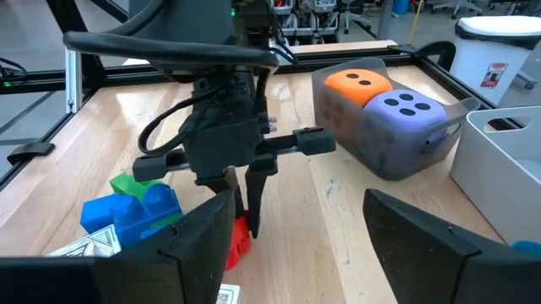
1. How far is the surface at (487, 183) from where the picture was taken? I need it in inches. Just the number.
11.2
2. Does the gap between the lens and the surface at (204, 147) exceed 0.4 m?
No
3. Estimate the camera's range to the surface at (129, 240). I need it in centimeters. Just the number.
26.5
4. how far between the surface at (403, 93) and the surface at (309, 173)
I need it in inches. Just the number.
6.2
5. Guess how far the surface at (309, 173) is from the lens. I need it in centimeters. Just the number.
36.5
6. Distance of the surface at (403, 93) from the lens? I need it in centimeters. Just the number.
34.9
